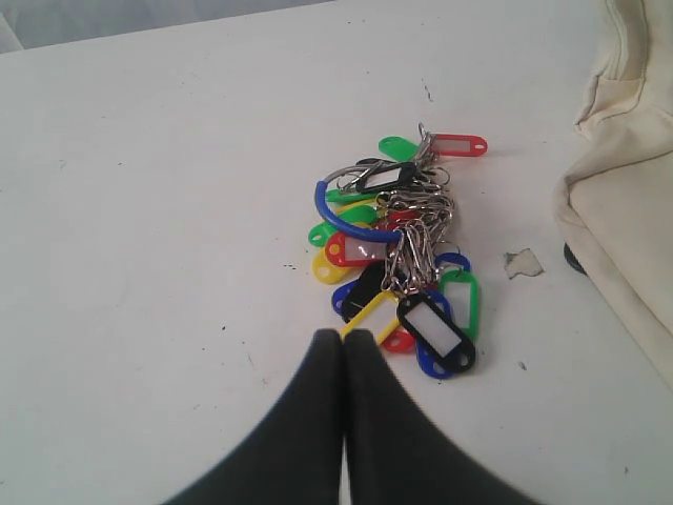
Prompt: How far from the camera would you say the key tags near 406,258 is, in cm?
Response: 30.0

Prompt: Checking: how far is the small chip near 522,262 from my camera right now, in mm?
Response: 309

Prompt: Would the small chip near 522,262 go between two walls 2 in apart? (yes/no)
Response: Yes

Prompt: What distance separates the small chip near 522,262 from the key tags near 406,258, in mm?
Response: 70

